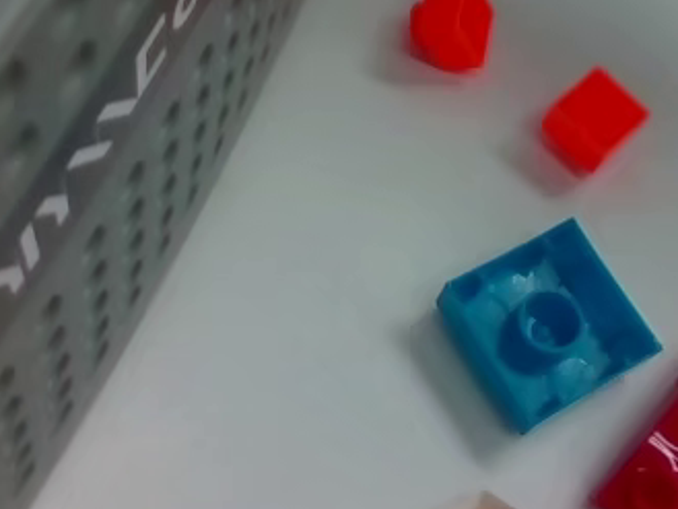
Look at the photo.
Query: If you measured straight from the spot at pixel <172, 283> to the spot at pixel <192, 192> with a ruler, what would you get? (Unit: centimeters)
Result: 3 cm
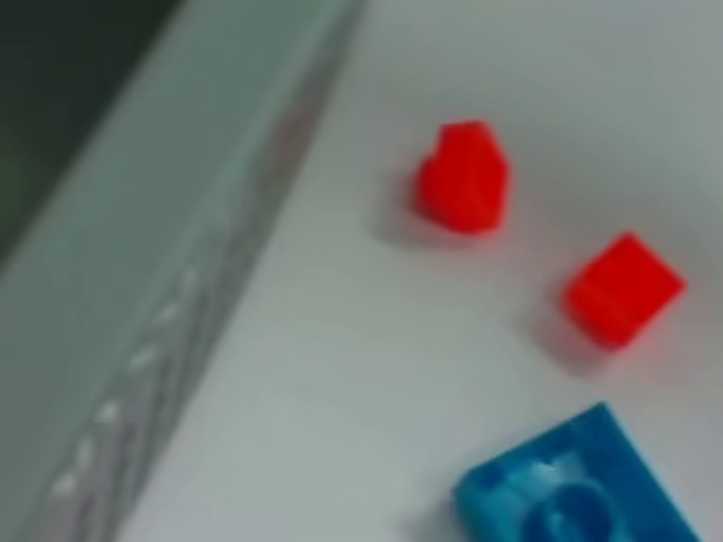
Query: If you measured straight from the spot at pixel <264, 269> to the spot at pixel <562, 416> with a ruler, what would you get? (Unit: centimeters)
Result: 6 cm
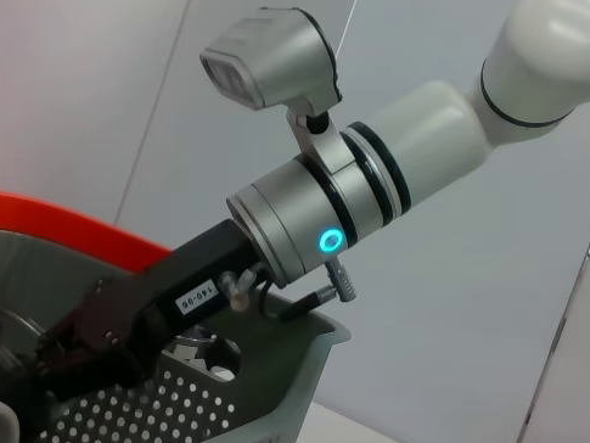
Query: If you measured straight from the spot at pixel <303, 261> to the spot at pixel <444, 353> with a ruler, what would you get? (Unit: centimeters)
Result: 56 cm
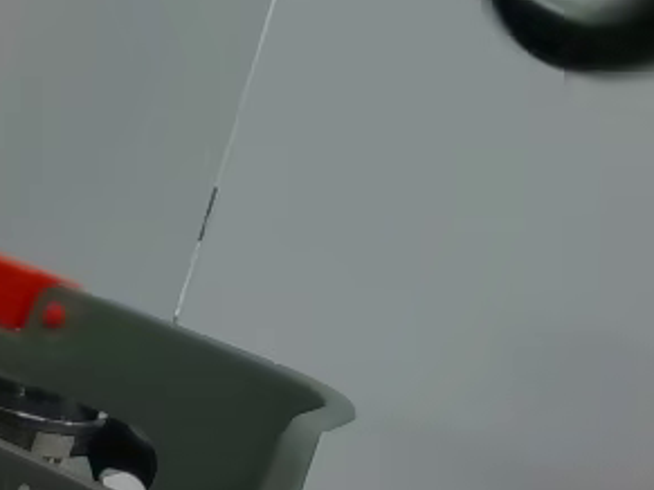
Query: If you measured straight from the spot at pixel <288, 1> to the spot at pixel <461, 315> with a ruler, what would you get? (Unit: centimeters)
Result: 26 cm
